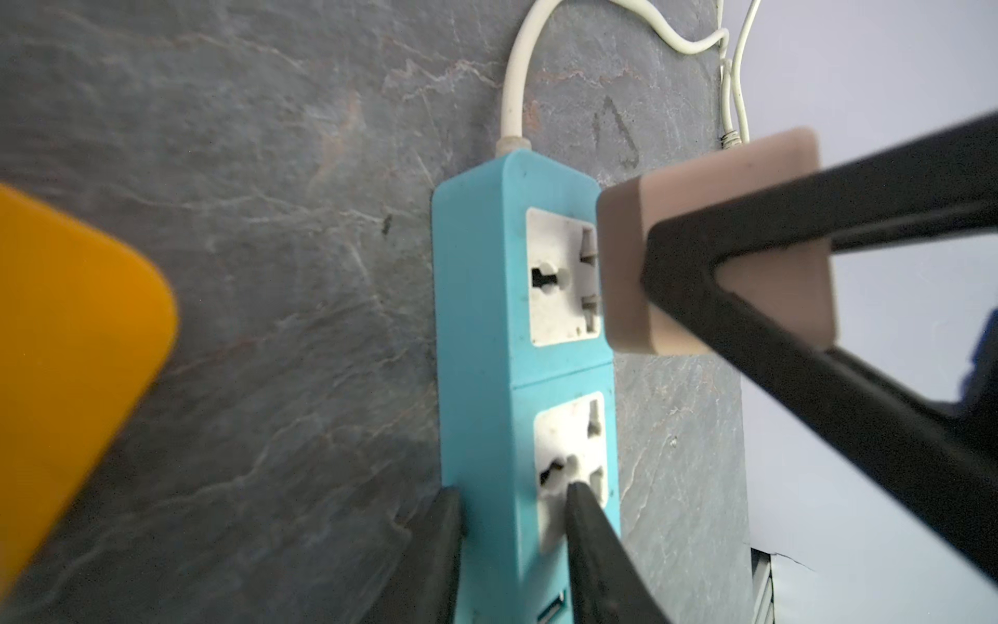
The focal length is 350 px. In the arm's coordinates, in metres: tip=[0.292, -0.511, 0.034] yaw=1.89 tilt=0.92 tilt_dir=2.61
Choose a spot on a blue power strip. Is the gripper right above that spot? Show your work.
Blue power strip: at (486, 334)
Spot straight below the gripper: (502, 509)
Error right in the image ≈ -0.010 m
Error up in the image ≈ 0.044 m
Image right, in the arm's axes = (cos(yaw), sin(yaw)) = (cos(1.89), sin(1.89)) = (-0.314, 0.949)
Image up, in the arm's axes = (-sin(yaw), cos(yaw)) = (-0.949, -0.314)
Move = error right * image right + error up * image up = -0.010 * (-0.314, 0.949) + 0.044 * (-0.949, -0.314) = (-0.039, -0.023) m
New position = tip + move = (0.292, -0.511) + (-0.039, -0.023) = (0.253, -0.534) m
Distance to move = sqrt((-0.039)^2 + (-0.023)^2) = 0.045 m
Lined up (within 0.02 m)? 0.045 >= 0.02, so no
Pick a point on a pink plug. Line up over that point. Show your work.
Pink plug: at (764, 172)
Spot straight below the gripper: (502, 509)
Error right in the image ≈ 0.012 m
Error up in the image ≈ 0.072 m
Image right, in the arm's axes = (cos(yaw), sin(yaw)) = (cos(1.89), sin(1.89)) = (-0.314, 0.949)
Image up, in the arm's axes = (-sin(yaw), cos(yaw)) = (-0.949, -0.314)
Move = error right * image right + error up * image up = 0.012 * (-0.314, 0.949) + 0.072 * (-0.949, -0.314) = (-0.072, -0.011) m
New position = tip + move = (0.292, -0.511) + (-0.072, -0.011) = (0.220, -0.522) m
Distance to move = sqrt((-0.072)^2 + (-0.011)^2) = 0.073 m
Lined up already (within 0.02 m)? 0.073 >= 0.02, so no
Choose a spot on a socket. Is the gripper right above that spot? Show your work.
Socket: at (562, 276)
Spot straight below the gripper: (502, 509)
Error right in the image ≈ 0.011 m
Error up in the image ≈ 0.059 m
Image right, in the arm's axes = (cos(yaw), sin(yaw)) = (cos(1.89), sin(1.89)) = (-0.314, 0.949)
Image up, in the arm's axes = (-sin(yaw), cos(yaw)) = (-0.949, -0.314)
Move = error right * image right + error up * image up = 0.011 * (-0.314, 0.949) + 0.059 * (-0.949, -0.314) = (-0.059, -0.008) m
New position = tip + move = (0.292, -0.511) + (-0.059, -0.008) = (0.233, -0.519) m
Distance to move = sqrt((-0.059)^2 + (-0.008)^2) = 0.060 m
Lined up (within 0.02 m)? 0.060 >= 0.02, so no
